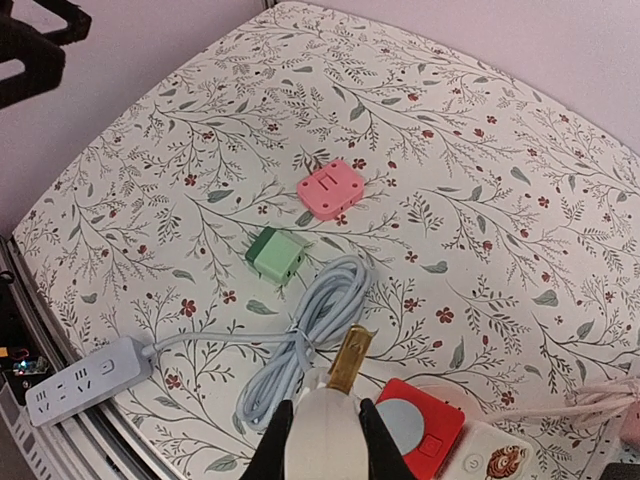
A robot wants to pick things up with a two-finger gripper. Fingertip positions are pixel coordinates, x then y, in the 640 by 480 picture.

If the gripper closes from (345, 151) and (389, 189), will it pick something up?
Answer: No

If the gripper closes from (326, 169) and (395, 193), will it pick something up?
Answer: No

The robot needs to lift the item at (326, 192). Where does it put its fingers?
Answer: [[316, 165], [347, 223]]

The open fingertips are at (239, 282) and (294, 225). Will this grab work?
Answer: Yes

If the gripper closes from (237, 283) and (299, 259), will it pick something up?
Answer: No

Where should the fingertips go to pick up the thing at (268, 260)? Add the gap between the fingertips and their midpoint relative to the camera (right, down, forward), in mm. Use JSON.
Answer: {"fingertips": [[273, 220], [283, 301]], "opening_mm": 89, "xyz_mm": [-43, 20, 338]}

